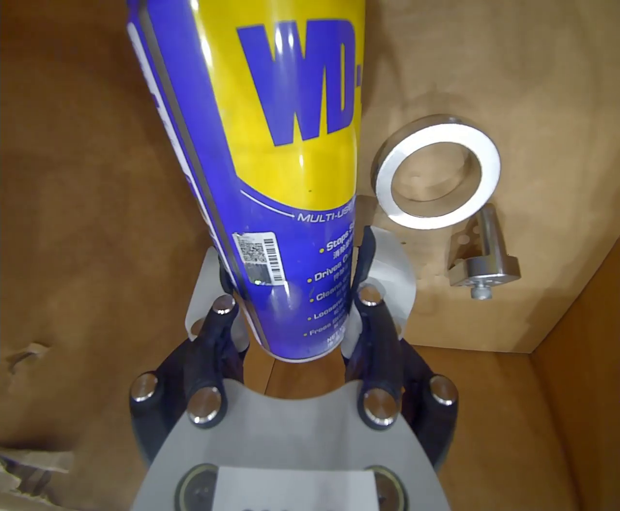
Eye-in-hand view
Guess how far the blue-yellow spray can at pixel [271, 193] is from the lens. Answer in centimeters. Depth: 5.9 centimeters.
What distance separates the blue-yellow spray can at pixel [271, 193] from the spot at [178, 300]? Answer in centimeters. They're about 8.7 centimeters apart.
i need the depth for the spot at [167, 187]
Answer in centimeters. 10.9 centimeters, roughly.
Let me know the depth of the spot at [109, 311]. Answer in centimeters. Depth: 8.3 centimeters.
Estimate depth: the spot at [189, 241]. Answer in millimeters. Approximately 122 millimeters.
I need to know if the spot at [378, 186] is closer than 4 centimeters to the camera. No.
